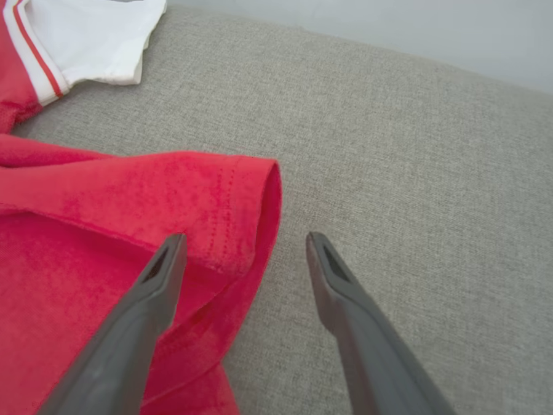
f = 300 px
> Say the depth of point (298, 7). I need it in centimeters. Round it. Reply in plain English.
Along the camera's viewing axis, point (298, 7) is 34 cm out.
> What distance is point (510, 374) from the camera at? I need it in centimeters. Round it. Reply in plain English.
From the lens, point (510, 374) is about 12 cm away.
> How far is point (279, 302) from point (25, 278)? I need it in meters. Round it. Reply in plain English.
Between point (279, 302) and point (25, 278), the distance is 0.10 m.
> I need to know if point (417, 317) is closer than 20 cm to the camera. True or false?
true
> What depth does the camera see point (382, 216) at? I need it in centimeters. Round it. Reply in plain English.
Point (382, 216) is at a depth of 15 cm.
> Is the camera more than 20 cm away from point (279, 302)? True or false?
false
